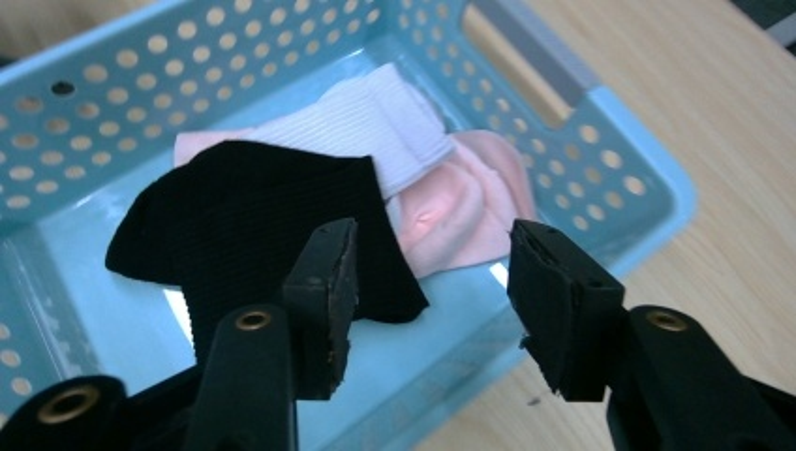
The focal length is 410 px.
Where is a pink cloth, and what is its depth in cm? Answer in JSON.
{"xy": [462, 203], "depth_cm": 22.0}
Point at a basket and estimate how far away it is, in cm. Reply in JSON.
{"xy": [194, 64], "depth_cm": 20.9}
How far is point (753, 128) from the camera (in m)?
0.269
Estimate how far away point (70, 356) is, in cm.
20.8
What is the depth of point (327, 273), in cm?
7.7
